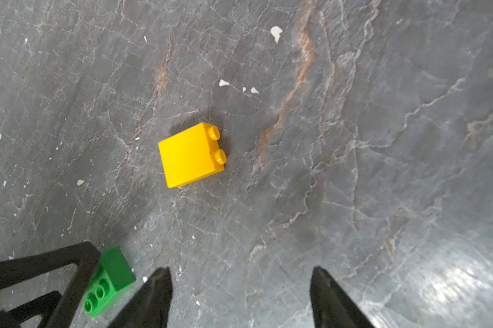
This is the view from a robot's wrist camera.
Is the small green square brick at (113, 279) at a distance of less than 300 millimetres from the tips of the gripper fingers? Yes.
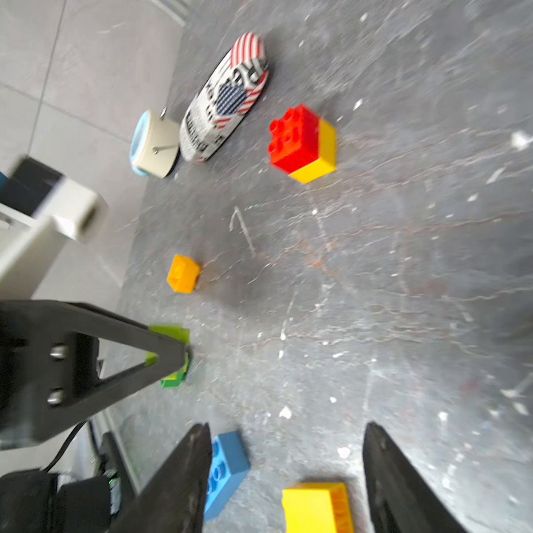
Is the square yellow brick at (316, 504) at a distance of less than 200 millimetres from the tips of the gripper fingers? Yes.
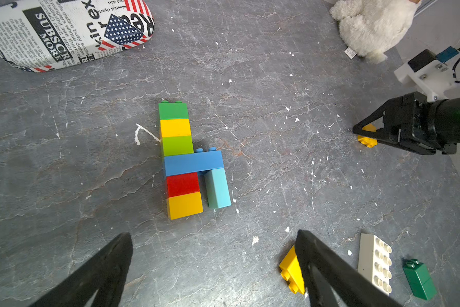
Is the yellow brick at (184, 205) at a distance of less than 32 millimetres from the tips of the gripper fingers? No.
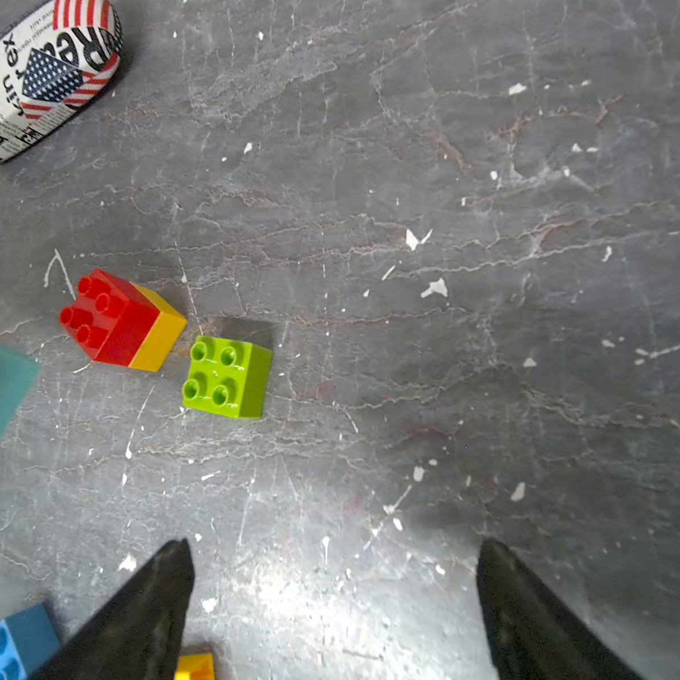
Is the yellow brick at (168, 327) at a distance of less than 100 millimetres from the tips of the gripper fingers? No.
